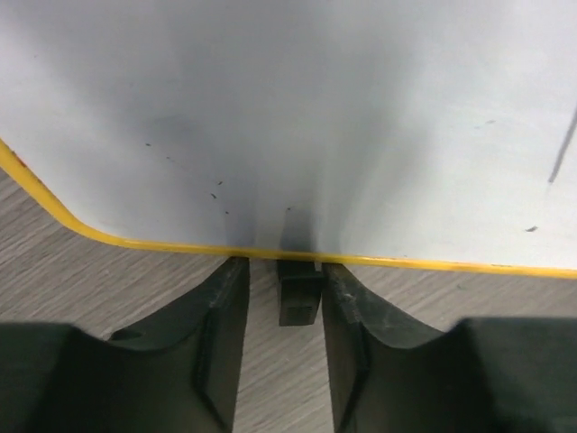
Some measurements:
Operator: Depth comparison between the spot at (283, 207) and the spot at (447, 87): which is farther? Use a full sentence.
Robot: Between the spot at (283, 207) and the spot at (447, 87), the more distant from the lens is the spot at (283, 207).
Operator: Depth comparison between the spot at (73, 53) and the spot at (327, 403): which is farther? Use a full sentence.
Robot: Between the spot at (73, 53) and the spot at (327, 403), the more distant from the lens is the spot at (327, 403).
Operator: Depth comparison between the spot at (352, 395) and the spot at (276, 264): which is farther? Use a full sentence.
Robot: Between the spot at (352, 395) and the spot at (276, 264), the more distant from the lens is the spot at (276, 264).
